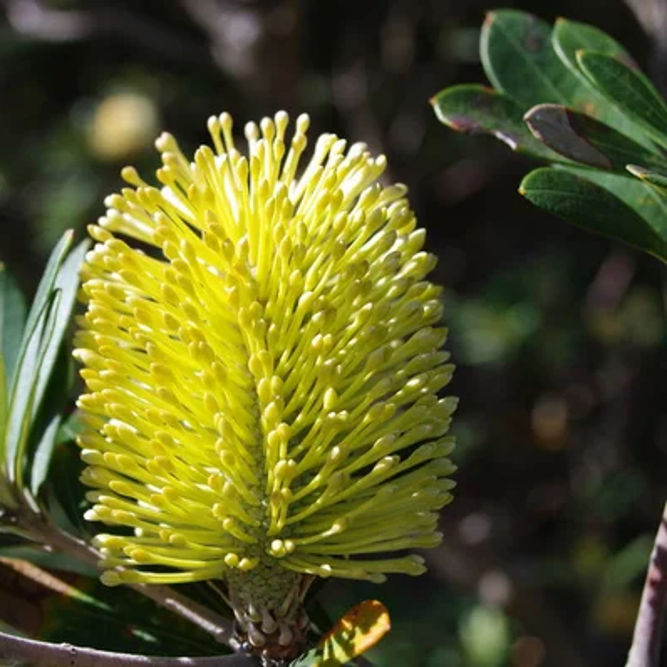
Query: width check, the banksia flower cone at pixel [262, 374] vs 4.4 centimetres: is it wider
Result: yes
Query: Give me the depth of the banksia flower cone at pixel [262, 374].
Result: 33.1 centimetres
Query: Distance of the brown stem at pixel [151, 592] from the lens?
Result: 35.5 centimetres
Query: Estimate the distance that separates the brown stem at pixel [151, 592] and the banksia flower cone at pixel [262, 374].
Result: 5.9 centimetres
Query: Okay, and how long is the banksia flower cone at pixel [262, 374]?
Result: 11.1 centimetres
